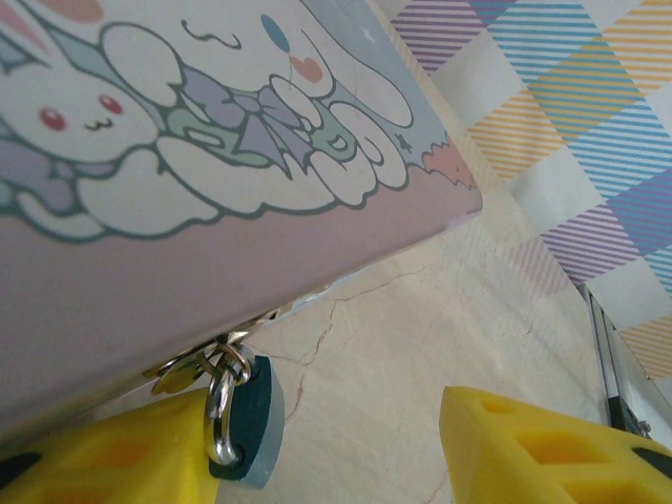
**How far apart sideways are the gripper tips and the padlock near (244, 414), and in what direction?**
1.9cm left

